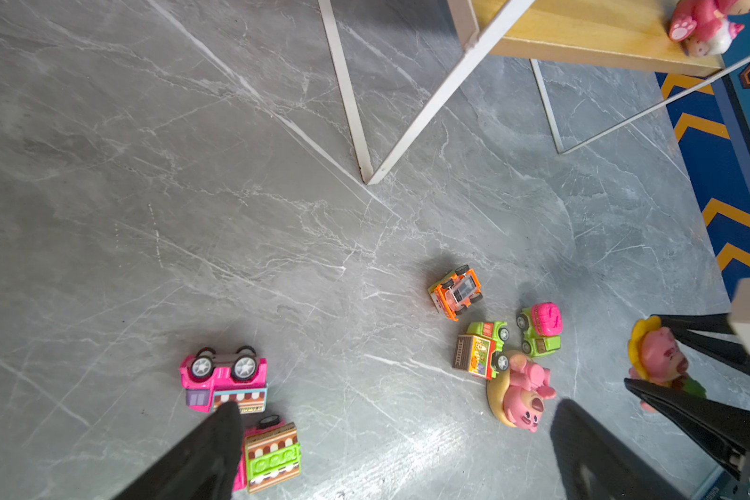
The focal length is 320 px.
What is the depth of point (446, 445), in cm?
26.8
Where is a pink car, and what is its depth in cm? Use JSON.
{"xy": [218, 377], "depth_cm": 18.5}
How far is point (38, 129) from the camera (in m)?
0.19
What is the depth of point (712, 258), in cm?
55.3
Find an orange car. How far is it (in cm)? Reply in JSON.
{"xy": [454, 293], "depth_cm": 26.6}
